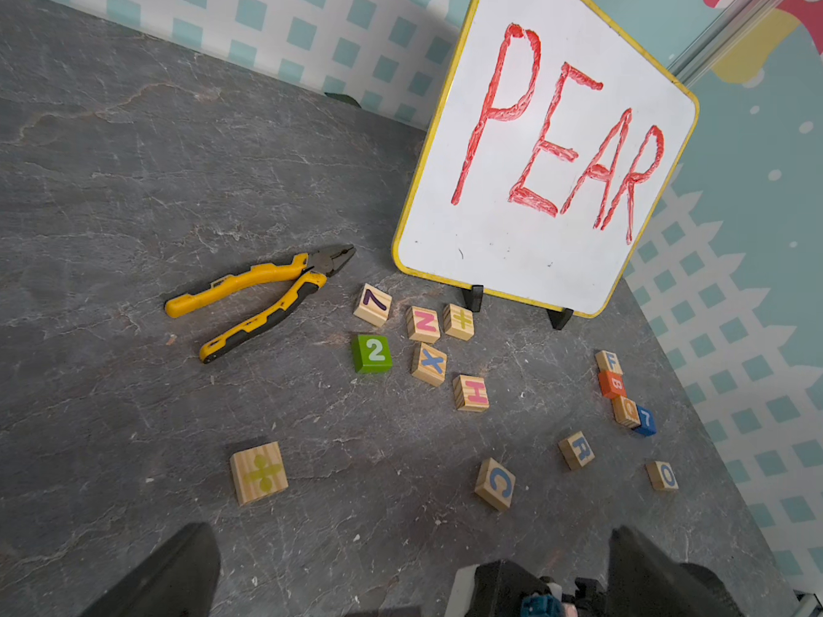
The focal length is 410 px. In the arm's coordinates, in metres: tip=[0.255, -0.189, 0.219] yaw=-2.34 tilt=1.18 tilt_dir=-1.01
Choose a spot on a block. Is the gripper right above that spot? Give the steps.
Block: at (257, 466)
Going straight down, the gripper lands at: (229, 608)
Gap right in the picture ≈ -0.002 m
Gap up in the picture ≈ 0.071 m
Picture right, in the arm's axes = (cos(yaw), sin(yaw)) = (cos(-2.34), sin(-2.34)) = (-0.696, -0.718)
Picture up, in the arm's axes = (-sin(yaw), cos(yaw)) = (0.718, -0.696)
Move = gap right * picture right + gap up * picture up = -0.002 * (-0.696, -0.718) + 0.071 * (0.718, -0.696) = (0.052, -0.048) m
Goal = tip + move = (0.255, -0.189) + (0.052, -0.048) = (0.307, -0.237) m
Distance to move = sqrt(0.052^2 + (-0.048)^2) = 0.071 m
Lined up (within 0.02 m)? 0.071 >= 0.02, so no
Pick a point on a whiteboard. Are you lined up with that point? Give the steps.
Whiteboard: at (520, 241)
Going straight down, the gripper lands at: (229, 608)
Gap right in the picture ≈ 0.217 m
Gap up in the picture ≈ 0.326 m
Picture right, in the arm's axes = (cos(yaw), sin(yaw)) = (cos(-2.34), sin(-2.34)) = (-0.696, -0.718)
Picture up, in the arm's axes = (-sin(yaw), cos(yaw)) = (0.718, -0.696)
Move = gap right * picture right + gap up * picture up = 0.217 * (-0.696, -0.718) + 0.326 * (0.718, -0.696) = (0.083, -0.383) m
Goal = tip + move = (0.255, -0.189) + (0.083, -0.383) = (0.338, -0.572) m
Distance to move = sqrt(0.083^2 + (-0.383)^2) = 0.392 m
Lined up (within 0.02 m)? 0.392 >= 0.02, so no
